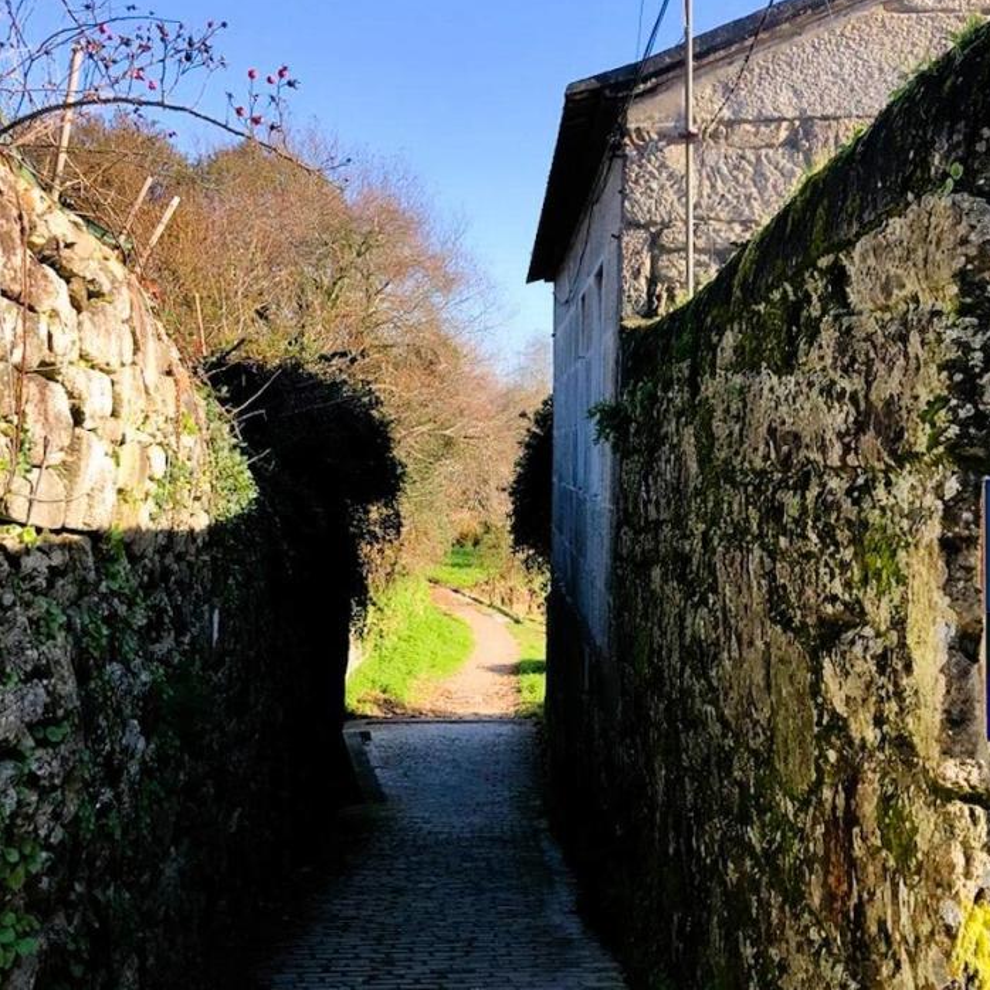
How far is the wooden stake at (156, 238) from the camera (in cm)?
582.0
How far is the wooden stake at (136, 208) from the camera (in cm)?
546.5
